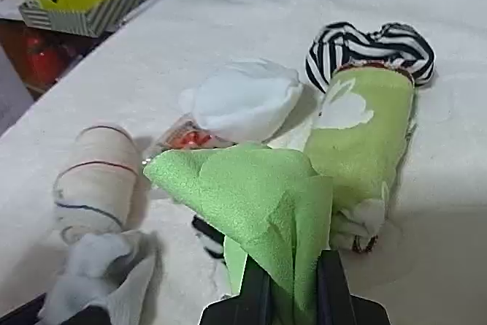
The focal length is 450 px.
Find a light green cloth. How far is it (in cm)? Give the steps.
Pixel: (357, 141)
Endpoints: (306, 141), (396, 168)
Apparent size = sqrt((396 - 306)^2 + (168 - 141)^2) = 94 px
Real size ≈ 5.2 cm
Depth = focal length * real size / apparent size = 450 * 5.2 / 94 = 24.9 cm
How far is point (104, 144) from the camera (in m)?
0.258
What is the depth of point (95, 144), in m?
0.258
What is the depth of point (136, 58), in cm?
40.6
